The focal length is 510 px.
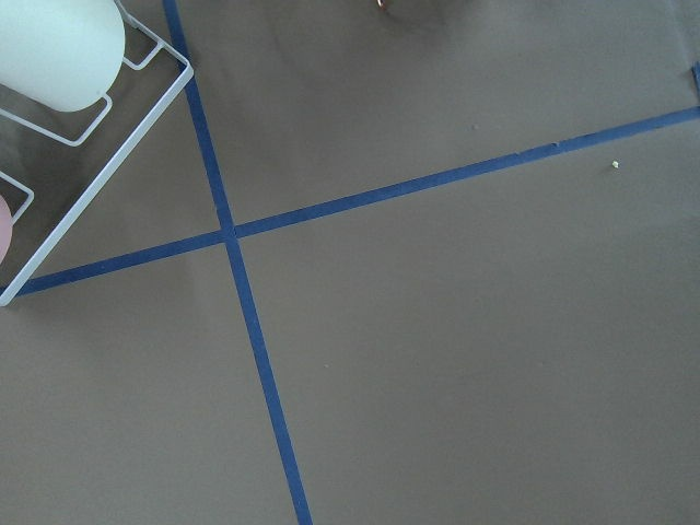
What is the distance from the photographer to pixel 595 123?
0.411 metres

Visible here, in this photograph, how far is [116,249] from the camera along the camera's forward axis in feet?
1.246

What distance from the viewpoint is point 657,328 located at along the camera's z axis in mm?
404

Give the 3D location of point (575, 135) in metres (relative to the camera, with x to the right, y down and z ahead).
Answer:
(0.181, -0.105, 0.409)

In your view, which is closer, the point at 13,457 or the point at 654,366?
the point at 13,457

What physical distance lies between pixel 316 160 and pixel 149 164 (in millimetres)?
127

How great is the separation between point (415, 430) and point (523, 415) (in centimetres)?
8.5

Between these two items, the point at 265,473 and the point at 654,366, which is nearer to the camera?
the point at 265,473

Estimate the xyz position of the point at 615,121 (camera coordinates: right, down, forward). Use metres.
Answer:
(0.215, -0.117, 0.412)

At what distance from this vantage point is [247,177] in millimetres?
389

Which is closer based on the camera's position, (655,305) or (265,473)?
(265,473)

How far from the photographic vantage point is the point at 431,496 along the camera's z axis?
15.14 inches

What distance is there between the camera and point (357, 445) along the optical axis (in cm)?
38.3

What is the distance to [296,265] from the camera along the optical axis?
1.273 ft

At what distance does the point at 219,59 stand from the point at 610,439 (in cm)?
42.4

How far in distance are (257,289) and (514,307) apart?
199 millimetres

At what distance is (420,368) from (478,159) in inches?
6.70

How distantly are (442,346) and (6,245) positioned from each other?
304mm

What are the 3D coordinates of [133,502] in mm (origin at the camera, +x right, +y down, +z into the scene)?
(-158, 173, 369)

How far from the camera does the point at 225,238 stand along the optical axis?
0.386 meters

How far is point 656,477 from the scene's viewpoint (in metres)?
0.397
